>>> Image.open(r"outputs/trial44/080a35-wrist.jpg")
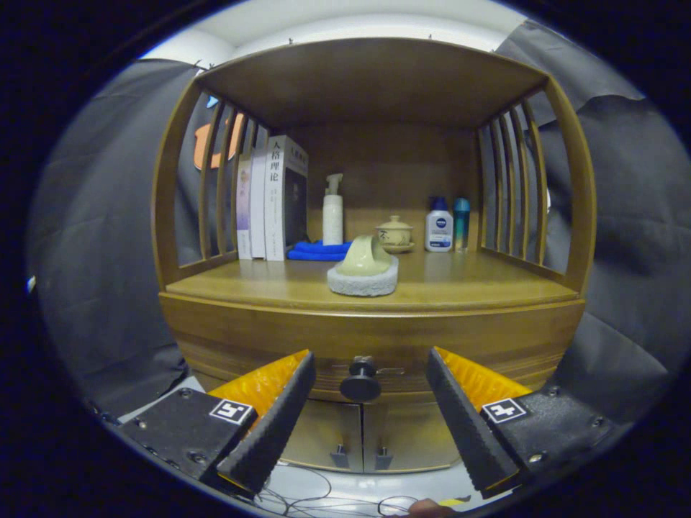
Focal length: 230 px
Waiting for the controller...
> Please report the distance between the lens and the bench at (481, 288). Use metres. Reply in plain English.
The bench at (481, 288) sits about 0.226 m away.
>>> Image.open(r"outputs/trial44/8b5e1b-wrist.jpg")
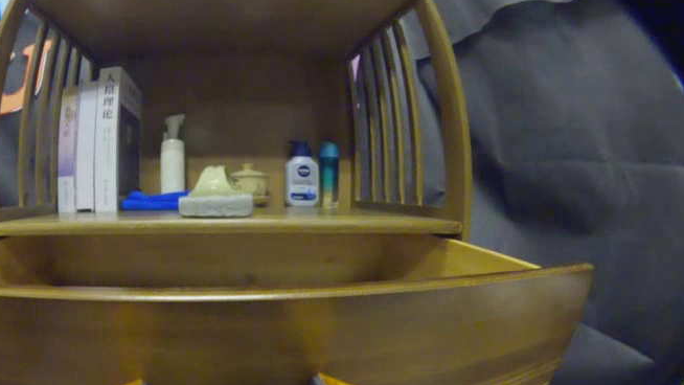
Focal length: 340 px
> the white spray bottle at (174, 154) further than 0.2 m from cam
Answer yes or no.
Yes.
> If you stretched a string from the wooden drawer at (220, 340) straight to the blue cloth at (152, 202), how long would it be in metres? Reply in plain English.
About 0.392 m, straight-line.
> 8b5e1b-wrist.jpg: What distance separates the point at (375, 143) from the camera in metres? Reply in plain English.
The point at (375, 143) sits about 0.596 m away.
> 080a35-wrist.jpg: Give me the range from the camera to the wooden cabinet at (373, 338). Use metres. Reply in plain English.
Around 0.196 m.
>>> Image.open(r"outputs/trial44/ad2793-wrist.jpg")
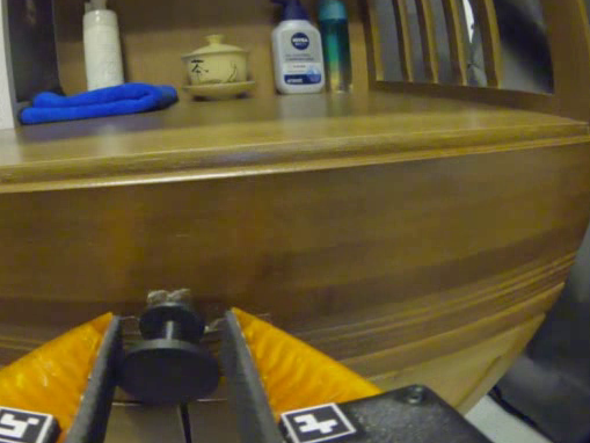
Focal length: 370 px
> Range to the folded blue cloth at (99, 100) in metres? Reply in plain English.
It's roughly 0.285 m from the lens.
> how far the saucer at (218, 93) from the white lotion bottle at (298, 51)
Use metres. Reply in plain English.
Estimated: 0.121 m.
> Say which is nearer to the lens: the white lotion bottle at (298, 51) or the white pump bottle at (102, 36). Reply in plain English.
It's the white pump bottle.
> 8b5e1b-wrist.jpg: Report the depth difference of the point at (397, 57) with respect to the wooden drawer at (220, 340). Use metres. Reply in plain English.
It's 0.410 m farther away.
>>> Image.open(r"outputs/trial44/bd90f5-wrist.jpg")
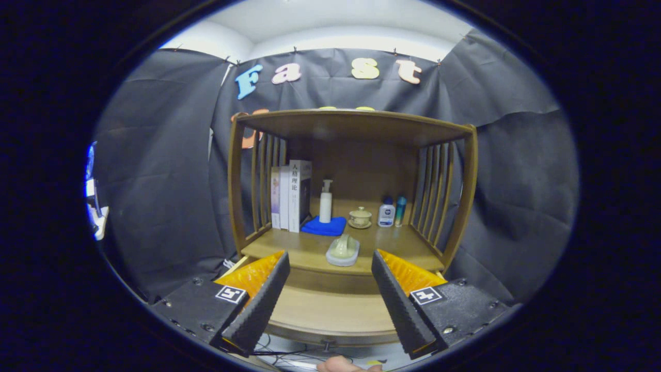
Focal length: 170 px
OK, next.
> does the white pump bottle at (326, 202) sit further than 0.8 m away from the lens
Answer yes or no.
No.
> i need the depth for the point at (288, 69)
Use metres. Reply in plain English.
0.892 m or so.
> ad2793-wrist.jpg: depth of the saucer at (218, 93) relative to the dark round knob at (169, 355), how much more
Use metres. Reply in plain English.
It's 0.259 m farther away.
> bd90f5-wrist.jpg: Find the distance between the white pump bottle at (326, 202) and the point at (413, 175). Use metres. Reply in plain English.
The distance is about 0.367 m.
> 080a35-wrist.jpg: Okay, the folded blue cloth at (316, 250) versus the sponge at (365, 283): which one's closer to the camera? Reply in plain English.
The sponge is nearer the lens.
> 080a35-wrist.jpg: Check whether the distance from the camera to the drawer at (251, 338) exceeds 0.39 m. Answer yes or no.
No.
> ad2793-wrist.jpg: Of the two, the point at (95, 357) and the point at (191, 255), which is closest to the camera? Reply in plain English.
Should be the point at (95, 357).
